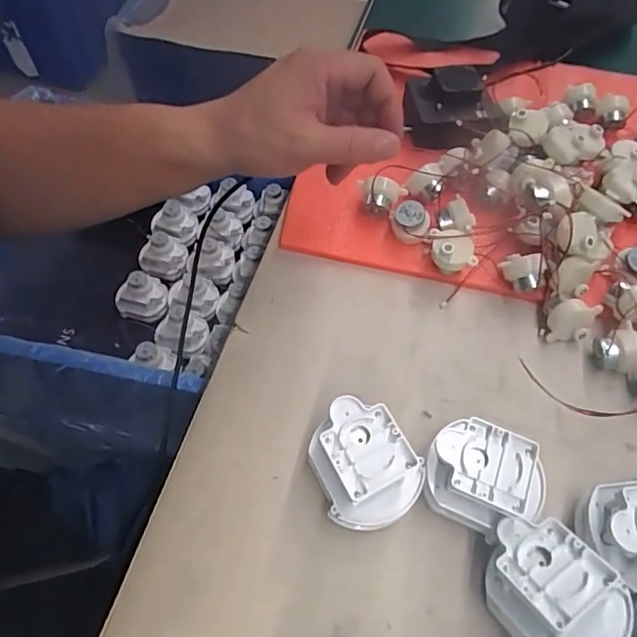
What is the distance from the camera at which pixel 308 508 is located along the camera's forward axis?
12.63 inches

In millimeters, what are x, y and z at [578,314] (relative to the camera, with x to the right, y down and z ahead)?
(189, -4, 368)

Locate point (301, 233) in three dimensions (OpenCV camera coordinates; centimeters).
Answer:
(-1.4, -7.2, 42.5)

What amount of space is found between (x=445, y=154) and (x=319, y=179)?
0.112m

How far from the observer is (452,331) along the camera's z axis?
38.6 centimetres

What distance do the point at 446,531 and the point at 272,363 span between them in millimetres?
159

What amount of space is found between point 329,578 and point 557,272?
0.267 m

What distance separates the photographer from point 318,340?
0.381 m

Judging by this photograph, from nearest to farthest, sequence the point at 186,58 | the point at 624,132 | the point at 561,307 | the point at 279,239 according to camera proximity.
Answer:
the point at 561,307 → the point at 279,239 → the point at 624,132 → the point at 186,58

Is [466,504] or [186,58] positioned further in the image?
[186,58]

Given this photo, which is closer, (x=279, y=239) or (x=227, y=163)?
(x=227, y=163)

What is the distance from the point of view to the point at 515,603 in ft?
0.897

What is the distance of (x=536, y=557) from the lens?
275 mm

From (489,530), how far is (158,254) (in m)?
0.588

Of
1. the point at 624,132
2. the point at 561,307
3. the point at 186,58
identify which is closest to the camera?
the point at 561,307

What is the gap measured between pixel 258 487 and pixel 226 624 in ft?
0.247

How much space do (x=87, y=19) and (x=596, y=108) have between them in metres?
1.422

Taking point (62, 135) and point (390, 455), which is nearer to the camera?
point (390, 455)

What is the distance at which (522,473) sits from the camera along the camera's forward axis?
28.8cm

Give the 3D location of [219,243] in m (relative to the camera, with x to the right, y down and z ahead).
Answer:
(-0.145, -0.112, 0.752)

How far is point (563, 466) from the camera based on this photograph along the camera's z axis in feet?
1.132

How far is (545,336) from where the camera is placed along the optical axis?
38.6cm

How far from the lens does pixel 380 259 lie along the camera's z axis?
414 millimetres
